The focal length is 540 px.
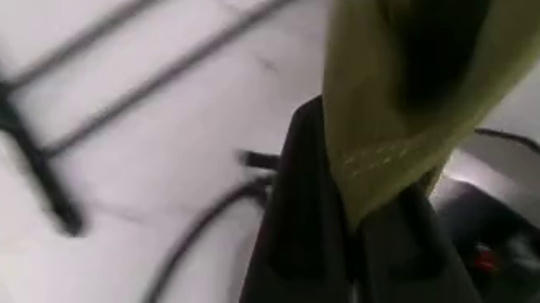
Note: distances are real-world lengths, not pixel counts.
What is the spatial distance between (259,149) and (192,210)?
14.6 cm

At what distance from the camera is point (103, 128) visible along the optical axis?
35.73 inches

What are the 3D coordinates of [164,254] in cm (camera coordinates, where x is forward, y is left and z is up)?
(86.3, 16.7, -16.4)

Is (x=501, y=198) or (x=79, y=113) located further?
(x=79, y=113)

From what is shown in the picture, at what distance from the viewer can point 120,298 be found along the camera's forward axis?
855 millimetres

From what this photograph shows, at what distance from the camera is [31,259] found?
875mm

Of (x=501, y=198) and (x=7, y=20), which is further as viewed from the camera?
(x=7, y=20)

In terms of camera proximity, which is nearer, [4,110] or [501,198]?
[501,198]

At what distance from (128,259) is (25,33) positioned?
0.446 metres

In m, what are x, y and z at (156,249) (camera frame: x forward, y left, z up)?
(0.865, 0.181, -0.157)

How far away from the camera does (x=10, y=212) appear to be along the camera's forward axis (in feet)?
2.925

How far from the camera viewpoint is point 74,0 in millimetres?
958

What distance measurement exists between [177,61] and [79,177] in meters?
0.255

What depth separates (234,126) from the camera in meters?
0.891

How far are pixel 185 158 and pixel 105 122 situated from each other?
0.154 meters

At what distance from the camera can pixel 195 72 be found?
914 millimetres

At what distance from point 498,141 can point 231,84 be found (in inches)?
17.94

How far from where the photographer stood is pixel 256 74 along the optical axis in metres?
0.905

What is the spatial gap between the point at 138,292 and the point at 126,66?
379 mm

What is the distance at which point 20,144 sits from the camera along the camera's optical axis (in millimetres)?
872

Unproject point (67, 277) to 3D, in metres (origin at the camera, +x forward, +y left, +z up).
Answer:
(0.866, 0.321, -0.201)
